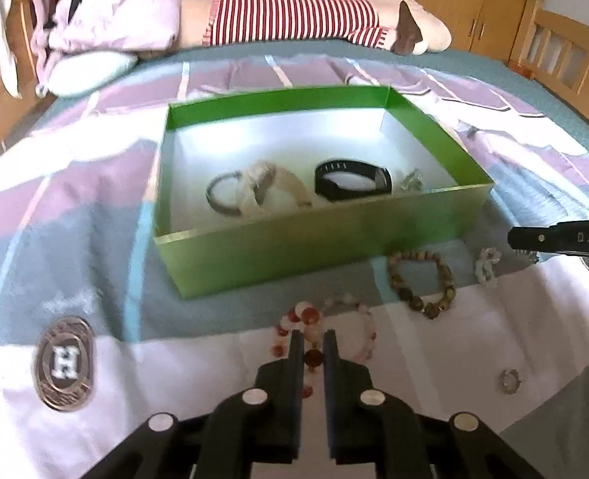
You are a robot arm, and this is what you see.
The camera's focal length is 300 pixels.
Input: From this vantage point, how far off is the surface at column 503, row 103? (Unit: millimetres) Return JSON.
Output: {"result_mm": 583}
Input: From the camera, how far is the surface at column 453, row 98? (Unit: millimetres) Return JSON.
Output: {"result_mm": 546}
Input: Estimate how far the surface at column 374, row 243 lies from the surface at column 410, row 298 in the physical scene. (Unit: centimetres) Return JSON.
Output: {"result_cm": 5.3}
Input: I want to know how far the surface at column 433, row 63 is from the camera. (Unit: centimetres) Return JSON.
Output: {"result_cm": 74.4}
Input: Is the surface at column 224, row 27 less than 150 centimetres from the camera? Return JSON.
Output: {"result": true}
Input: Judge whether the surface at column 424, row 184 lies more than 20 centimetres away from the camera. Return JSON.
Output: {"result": true}
